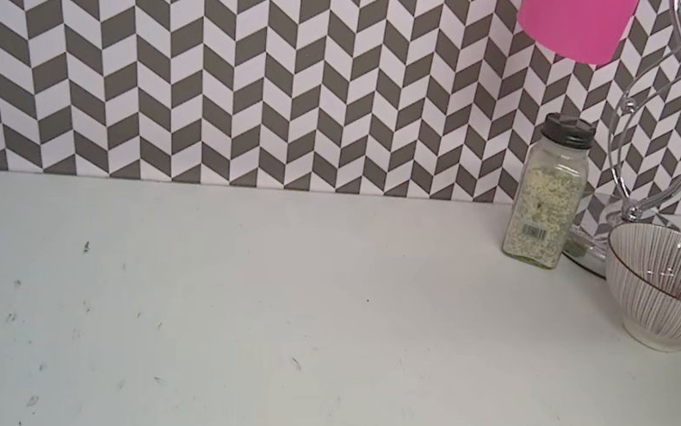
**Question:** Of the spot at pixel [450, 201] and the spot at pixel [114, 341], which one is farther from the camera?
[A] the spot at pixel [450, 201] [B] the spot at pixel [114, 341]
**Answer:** A

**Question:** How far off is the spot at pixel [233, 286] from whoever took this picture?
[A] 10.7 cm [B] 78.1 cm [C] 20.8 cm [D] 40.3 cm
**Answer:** D

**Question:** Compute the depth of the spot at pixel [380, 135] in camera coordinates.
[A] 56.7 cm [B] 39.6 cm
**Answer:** A

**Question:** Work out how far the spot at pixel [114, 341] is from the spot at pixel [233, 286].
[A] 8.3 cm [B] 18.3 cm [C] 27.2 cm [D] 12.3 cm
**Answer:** A

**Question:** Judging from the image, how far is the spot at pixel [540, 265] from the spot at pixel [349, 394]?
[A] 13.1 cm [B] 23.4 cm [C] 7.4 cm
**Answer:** B

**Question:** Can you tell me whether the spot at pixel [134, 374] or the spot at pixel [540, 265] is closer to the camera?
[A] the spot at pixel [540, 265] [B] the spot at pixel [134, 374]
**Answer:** B

